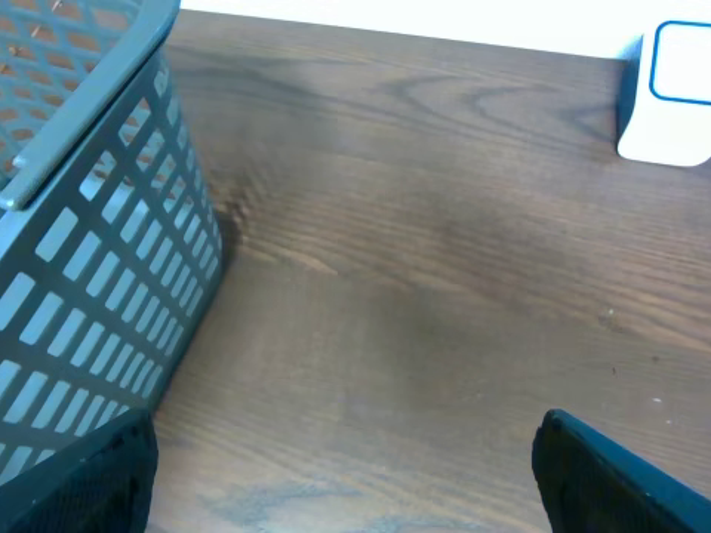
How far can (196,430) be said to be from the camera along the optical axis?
410mm

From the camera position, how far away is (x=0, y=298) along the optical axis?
0.20 meters

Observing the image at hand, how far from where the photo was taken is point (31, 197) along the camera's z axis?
0.19m

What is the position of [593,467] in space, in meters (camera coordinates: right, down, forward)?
(0.037, 0.031, 0.076)

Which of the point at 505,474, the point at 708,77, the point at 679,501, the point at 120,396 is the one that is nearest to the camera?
the point at 679,501

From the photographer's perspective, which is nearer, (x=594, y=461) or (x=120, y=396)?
(x=594, y=461)

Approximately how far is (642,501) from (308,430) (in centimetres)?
36.7

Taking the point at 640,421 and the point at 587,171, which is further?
the point at 587,171

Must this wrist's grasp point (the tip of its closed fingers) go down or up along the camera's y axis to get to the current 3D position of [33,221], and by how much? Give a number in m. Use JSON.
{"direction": "up", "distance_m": 0.052}

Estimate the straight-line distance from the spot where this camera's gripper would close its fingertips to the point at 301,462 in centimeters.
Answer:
32.9

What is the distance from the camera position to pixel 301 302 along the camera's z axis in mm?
460

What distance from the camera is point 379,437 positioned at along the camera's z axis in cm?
40.1

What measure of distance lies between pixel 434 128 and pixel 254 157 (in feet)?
0.68

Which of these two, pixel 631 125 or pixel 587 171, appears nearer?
pixel 631 125

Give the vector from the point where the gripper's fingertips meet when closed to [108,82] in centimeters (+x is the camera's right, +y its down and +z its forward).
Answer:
(-10.4, -11.4, 11.0)

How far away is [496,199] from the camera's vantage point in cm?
50.1

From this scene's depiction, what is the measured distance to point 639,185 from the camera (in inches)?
19.70

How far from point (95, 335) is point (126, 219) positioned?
70mm

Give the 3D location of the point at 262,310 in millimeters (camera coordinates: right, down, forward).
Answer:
(-89, 42, 458)

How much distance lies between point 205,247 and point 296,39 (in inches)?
14.72

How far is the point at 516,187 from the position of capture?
19.96 inches

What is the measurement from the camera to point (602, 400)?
1.334 feet

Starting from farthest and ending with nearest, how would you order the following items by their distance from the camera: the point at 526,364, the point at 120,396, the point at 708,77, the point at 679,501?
the point at 708,77 → the point at 526,364 → the point at 120,396 → the point at 679,501

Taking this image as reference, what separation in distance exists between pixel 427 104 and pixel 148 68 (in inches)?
15.09

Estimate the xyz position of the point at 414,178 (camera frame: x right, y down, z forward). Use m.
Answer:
(0.062, -0.094, 0.518)

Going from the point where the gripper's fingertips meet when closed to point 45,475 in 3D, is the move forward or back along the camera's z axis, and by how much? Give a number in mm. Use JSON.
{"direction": "back", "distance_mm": 29}

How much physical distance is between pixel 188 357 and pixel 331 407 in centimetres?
14.0
